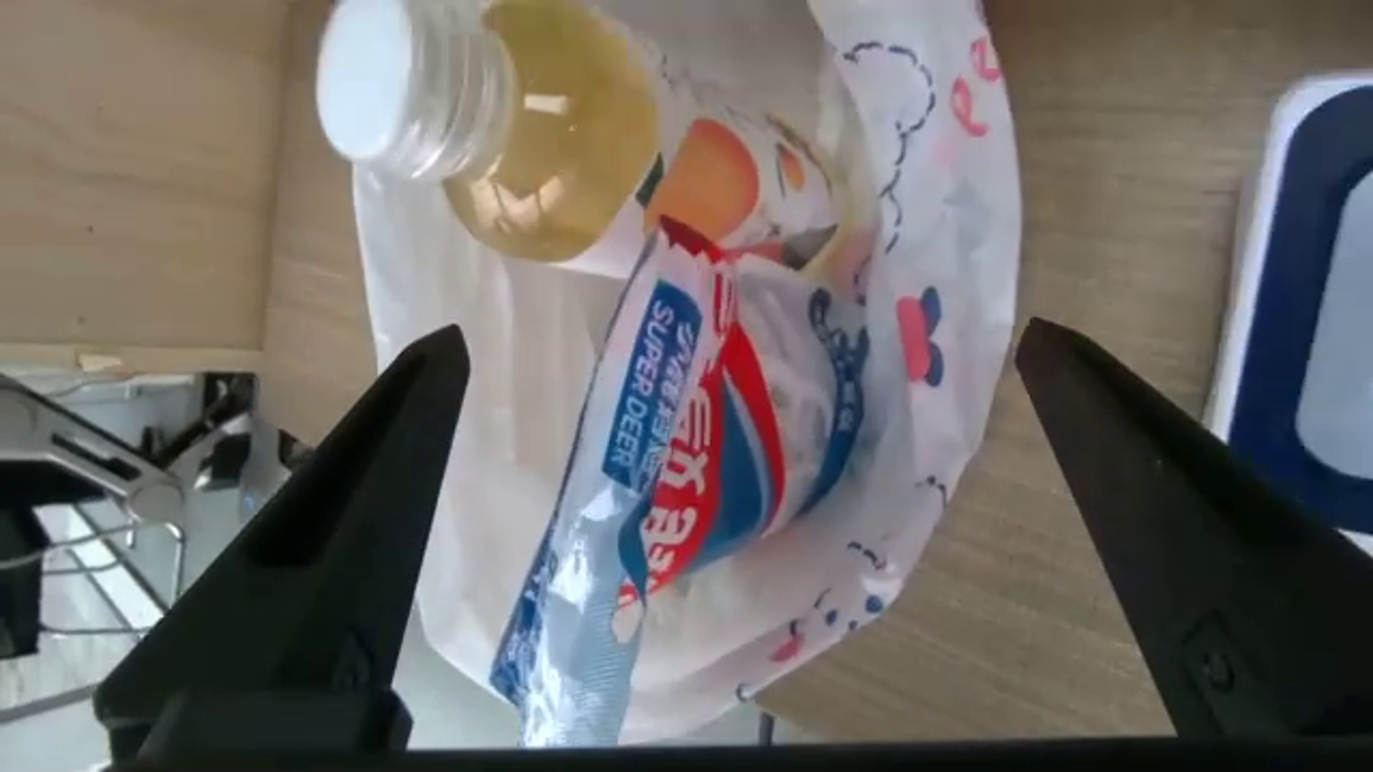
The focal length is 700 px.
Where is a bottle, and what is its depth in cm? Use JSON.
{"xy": [518, 104], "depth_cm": 15.1}
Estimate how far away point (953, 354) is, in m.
0.208
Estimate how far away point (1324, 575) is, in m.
0.069
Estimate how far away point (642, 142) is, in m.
0.169
